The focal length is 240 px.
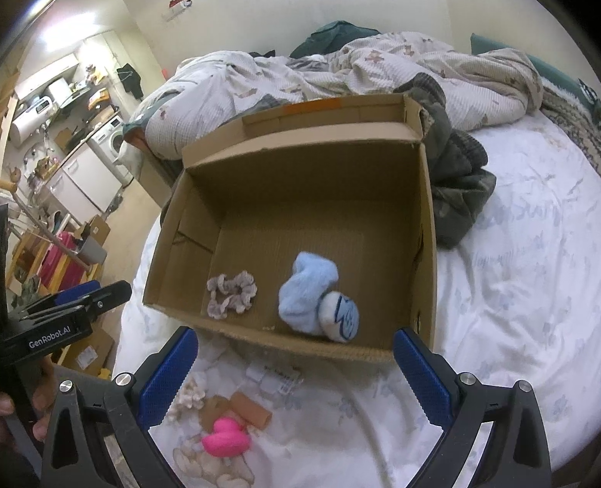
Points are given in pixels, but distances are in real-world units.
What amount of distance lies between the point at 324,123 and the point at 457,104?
0.980 ft

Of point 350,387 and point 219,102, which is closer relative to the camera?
point 350,387

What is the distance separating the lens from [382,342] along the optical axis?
0.21m

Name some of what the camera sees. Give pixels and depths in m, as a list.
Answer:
- pink plush duck (226, 438): 0.160 m
- camouflage garment (456, 177): 0.238 m
- light blue fluffy sock (306, 296): 0.194 m
- cream scrunchie (189, 397): 0.219 m
- grey-pink scrunchie (231, 294): 0.289 m
- open cardboard box (310, 188): 0.285 m

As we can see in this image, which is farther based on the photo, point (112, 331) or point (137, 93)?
point (137, 93)

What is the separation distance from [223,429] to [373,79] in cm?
58.3

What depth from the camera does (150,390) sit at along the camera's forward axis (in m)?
0.06

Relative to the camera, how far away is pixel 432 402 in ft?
0.20

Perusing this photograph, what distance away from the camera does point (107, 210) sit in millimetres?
1918

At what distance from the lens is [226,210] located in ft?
1.17

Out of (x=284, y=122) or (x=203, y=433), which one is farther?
(x=284, y=122)

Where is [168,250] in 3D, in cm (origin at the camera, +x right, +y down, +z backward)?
(-15.8, 0.5, -25.2)

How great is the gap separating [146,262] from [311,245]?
33.8cm

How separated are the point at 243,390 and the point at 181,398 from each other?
94mm

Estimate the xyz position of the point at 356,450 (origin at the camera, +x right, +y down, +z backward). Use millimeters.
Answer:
(53, 189, -151)

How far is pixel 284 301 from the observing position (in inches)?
8.05

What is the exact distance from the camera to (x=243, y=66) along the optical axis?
63.0cm

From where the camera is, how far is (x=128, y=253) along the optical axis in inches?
52.08
